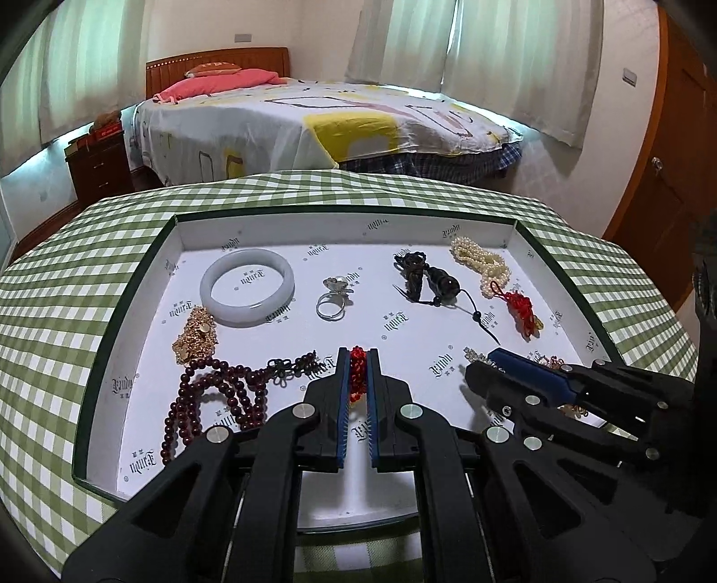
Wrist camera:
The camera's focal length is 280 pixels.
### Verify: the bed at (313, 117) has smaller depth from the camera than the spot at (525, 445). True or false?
False.

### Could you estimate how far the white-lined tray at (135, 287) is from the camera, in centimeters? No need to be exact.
14 centimeters.

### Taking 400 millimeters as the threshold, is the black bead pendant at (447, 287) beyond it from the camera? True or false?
False.

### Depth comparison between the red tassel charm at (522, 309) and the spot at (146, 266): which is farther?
The red tassel charm at (522, 309).

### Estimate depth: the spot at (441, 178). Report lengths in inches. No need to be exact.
30 inches.

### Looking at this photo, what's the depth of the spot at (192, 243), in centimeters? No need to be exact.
21 centimeters.

